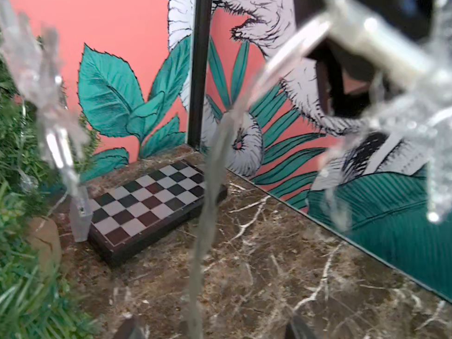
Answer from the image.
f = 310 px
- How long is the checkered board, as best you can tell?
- Approximately 0.274 m
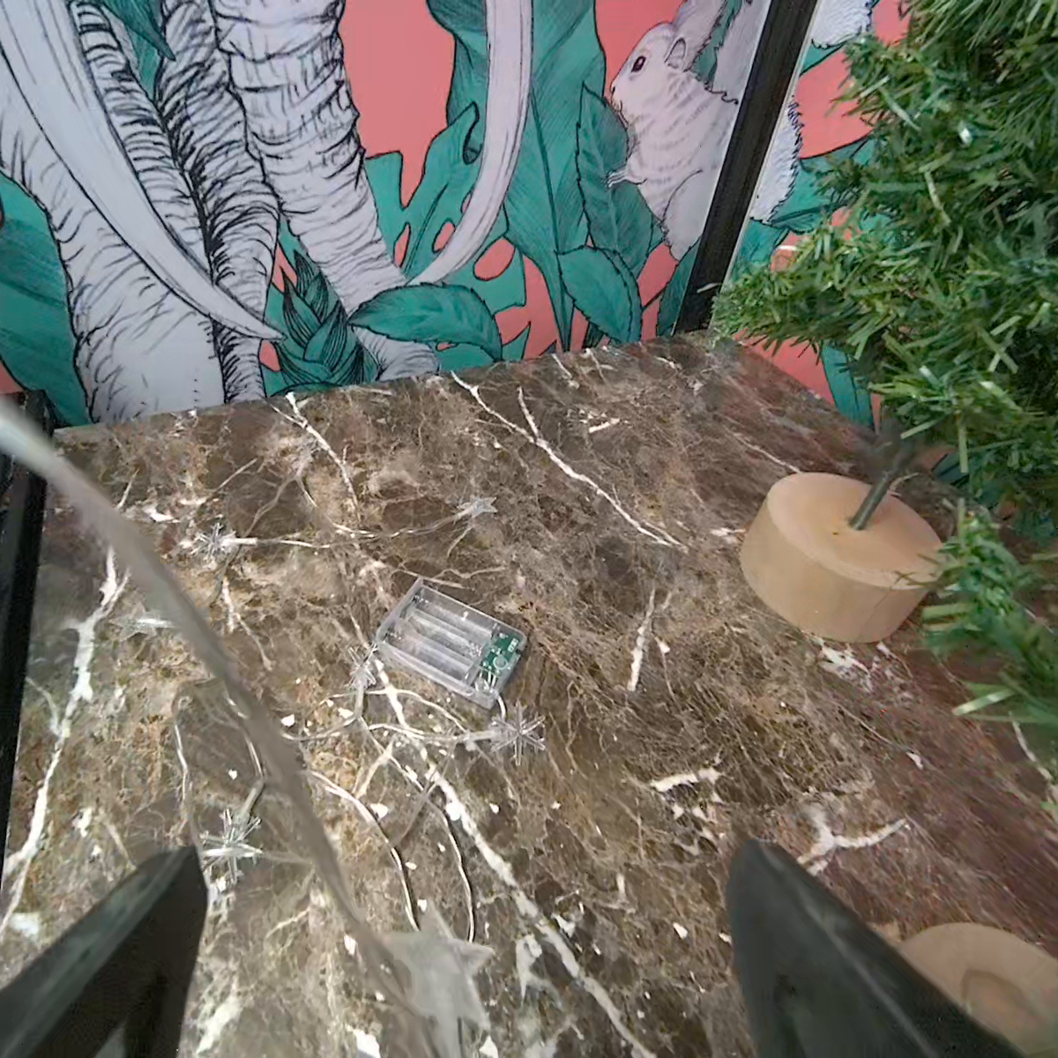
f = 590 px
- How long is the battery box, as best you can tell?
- Approximately 0.082 m
